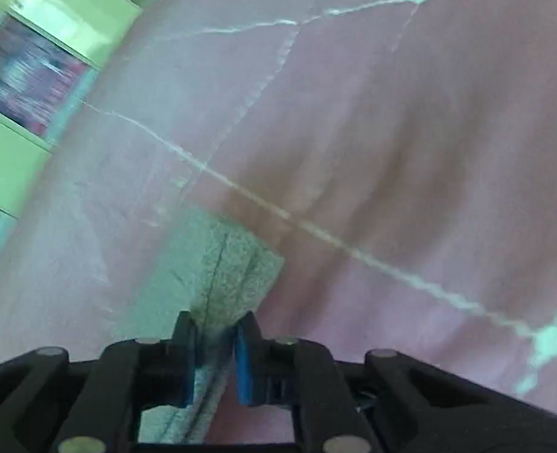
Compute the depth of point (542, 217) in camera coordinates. About 122 millimeters
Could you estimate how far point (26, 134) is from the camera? About 1701 millimeters
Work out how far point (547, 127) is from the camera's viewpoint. About 133 millimeters
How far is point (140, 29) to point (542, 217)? About 790 millimeters
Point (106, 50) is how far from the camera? About 1777 millimeters
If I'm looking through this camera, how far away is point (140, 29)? About 746 millimeters
